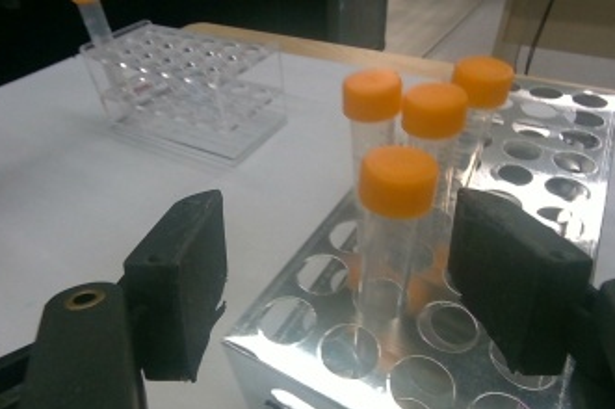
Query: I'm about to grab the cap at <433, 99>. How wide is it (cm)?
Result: I'd estimate 2.0 centimeters.
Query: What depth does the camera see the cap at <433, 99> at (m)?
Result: It's 0.130 meters away.
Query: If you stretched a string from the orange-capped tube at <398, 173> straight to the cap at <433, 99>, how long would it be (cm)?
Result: About 4.2 centimeters, straight-line.
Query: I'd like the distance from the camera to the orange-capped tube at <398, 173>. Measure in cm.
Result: That's 10.3 centimeters.
